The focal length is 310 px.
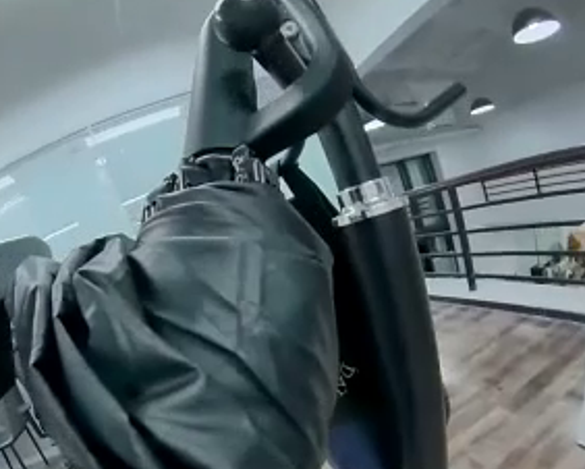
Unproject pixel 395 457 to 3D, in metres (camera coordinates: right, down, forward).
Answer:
(0.100, 0.180, 0.228)

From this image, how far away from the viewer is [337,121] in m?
0.220

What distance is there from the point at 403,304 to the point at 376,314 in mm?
20

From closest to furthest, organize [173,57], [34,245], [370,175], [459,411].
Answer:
[34,245]
[370,175]
[459,411]
[173,57]

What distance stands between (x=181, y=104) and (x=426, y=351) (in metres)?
2.926

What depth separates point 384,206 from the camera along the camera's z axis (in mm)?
215

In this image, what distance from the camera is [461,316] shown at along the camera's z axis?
255.8 centimetres

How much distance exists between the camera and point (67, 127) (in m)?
2.251

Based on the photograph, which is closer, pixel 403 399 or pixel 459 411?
pixel 403 399

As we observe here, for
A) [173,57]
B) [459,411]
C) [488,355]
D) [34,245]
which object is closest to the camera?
[34,245]

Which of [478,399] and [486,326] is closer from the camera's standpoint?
[478,399]

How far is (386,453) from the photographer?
22.9 centimetres

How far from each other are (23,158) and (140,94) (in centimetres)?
111.9

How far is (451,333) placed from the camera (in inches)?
90.37

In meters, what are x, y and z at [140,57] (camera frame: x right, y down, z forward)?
(-1.214, -1.644, 2.558)

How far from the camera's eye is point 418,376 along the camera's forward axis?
223mm

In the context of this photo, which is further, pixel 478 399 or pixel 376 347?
pixel 478 399

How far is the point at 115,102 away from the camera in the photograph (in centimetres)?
244.1

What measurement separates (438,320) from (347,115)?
2.769 meters

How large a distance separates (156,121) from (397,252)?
2.825 m

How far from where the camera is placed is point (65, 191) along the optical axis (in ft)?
7.273

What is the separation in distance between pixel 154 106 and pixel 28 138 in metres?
1.095

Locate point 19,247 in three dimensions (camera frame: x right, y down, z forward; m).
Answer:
(-0.160, -0.003, 0.146)
